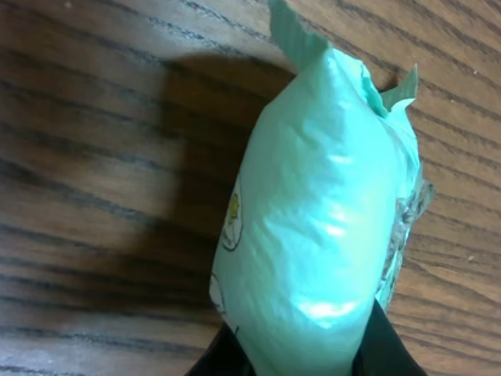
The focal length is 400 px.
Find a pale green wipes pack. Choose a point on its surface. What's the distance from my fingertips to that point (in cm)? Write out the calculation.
Where the fingertips would meet: pixel (303, 302), depth ~ 9.5 cm
Pale green wipes pack: pixel (328, 183), depth ~ 6.1 cm
Forward = object depth - fingertip depth = 6.1 - 9.5 = -3.4 cm
Right of the fingertips ~ 0.4 cm
Down from the fingertips ~ -3.1 cm
Straight-line distance = sqrt(forward**2 + right**2 + down**2) = sqrt((-3.4)**2 + 0.4**2 + (-3.1)**2) = 4.6 cm
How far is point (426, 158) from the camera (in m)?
0.133
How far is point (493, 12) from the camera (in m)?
0.134
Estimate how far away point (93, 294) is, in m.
0.090
